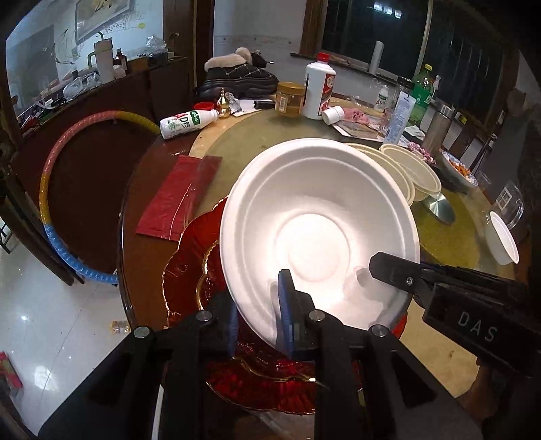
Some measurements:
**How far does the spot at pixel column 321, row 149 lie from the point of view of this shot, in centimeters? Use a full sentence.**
The camera sees the spot at pixel column 321, row 149 at a depth of 12.3 centimeters.

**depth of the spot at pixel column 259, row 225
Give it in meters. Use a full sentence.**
Relative to the camera, the spot at pixel column 259, row 225 sits at a depth of 0.130 meters.

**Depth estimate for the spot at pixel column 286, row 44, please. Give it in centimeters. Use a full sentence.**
The distance between the lens and the spot at pixel column 286, row 44 is 120.5 centimeters.

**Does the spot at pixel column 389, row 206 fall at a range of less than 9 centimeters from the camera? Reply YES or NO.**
NO

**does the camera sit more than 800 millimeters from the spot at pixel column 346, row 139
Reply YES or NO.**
NO

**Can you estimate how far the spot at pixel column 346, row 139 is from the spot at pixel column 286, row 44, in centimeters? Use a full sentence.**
In the real scene, the spot at pixel column 286, row 44 and the spot at pixel column 346, row 139 are separated by 140.9 centimeters, point to point.

